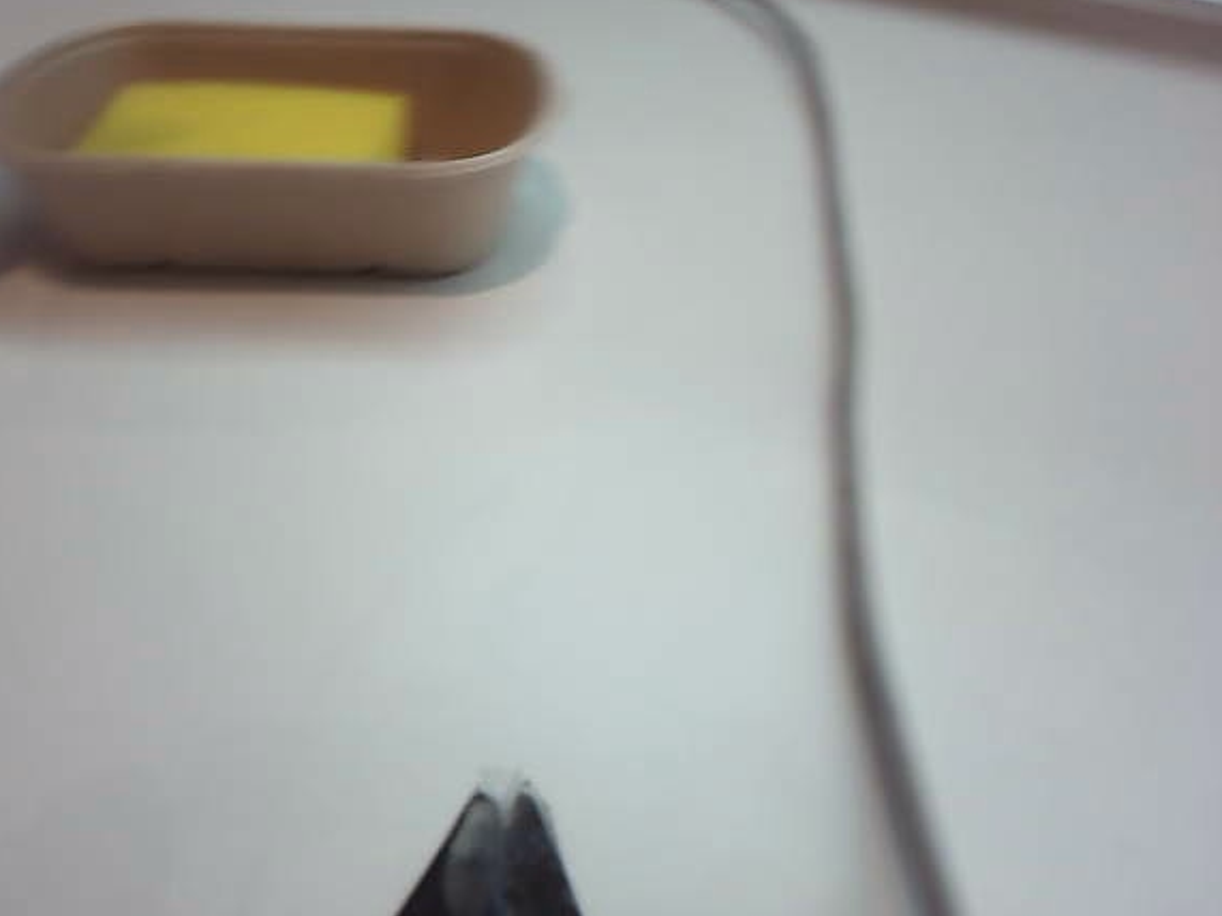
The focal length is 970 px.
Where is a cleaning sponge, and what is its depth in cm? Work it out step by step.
Position in the image: (247, 123)
Edges: (98, 114), (410, 127)
Size in pixels = sqrt((410 - 98)**2 + (127 - 114)**2) = 312 px
True size ~ 11.1 cm
Depth = focal length * true size / size in pixels = 970 * 11.1 / 312 = 34.5 cm
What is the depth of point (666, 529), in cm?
25.3
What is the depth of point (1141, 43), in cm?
48.9
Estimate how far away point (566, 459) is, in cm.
27.1
